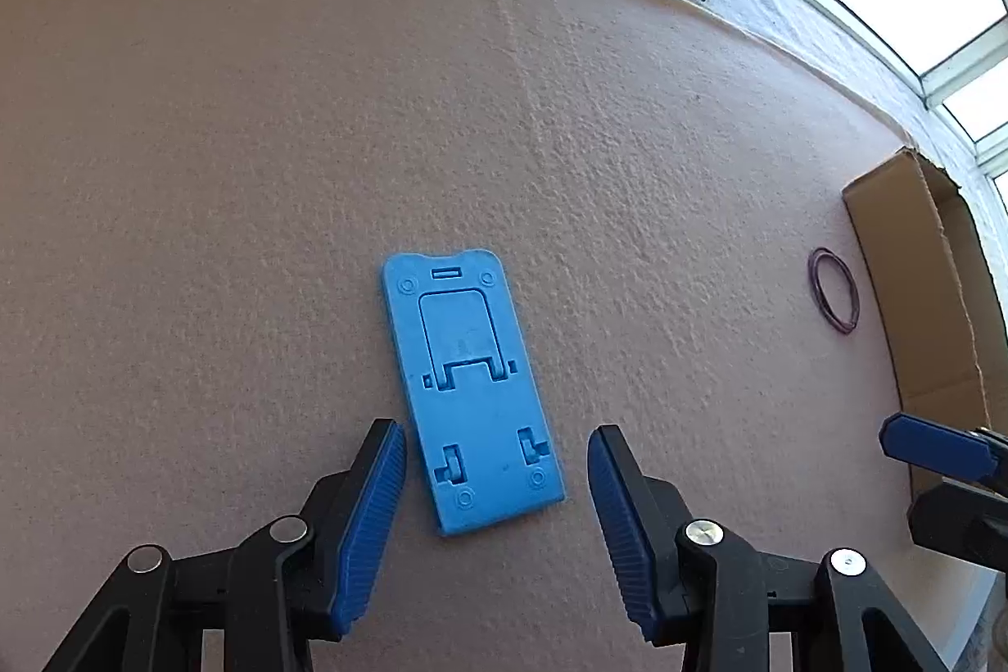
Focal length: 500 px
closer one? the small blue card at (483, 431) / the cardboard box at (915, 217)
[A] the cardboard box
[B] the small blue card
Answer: [B]
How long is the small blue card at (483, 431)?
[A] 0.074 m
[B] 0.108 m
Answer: [A]
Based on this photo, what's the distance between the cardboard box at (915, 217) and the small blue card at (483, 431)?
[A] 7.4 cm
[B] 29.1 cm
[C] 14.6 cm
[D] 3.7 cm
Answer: [B]
